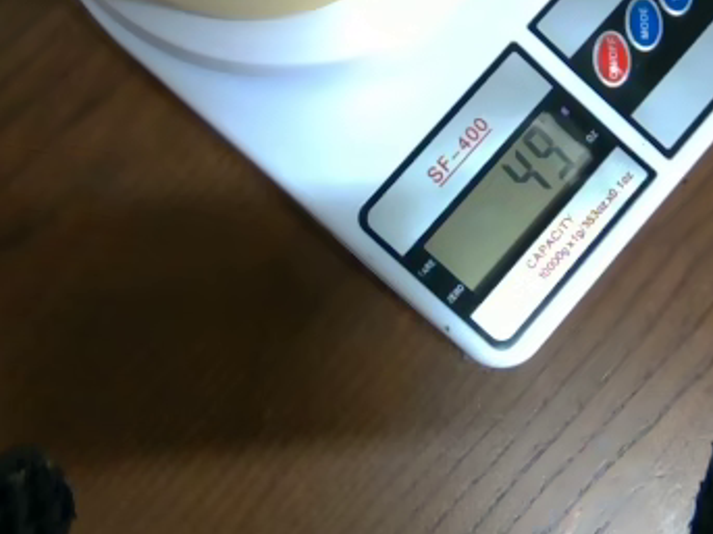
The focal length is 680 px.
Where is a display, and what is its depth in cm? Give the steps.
Location: (537, 169)
Edges: (445, 267), (569, 136)
Apparent size = √((569 − 445)² + (267 − 136)²) = 180 px
Physical size ≈ 5.0 cm
Depth = focal length × physical size ÷ apparent size = 680 × 5.0 ÷ 180 = 18.9 cm
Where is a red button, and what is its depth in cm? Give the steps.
Location: (612, 46)
Edges: (613, 32), (613, 86)
Apparent size = 86 − 32 = 54 px
Physical size ≈ 1.5 cm
Depth = focal length × physical size ÷ apparent size = 680 × 1.5 ÷ 54 = 18.9 cm
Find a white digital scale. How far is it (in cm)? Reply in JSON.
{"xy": [481, 113], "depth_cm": 18.2}
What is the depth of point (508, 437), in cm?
18.4
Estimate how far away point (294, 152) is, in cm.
18.0
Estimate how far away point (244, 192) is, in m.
0.193
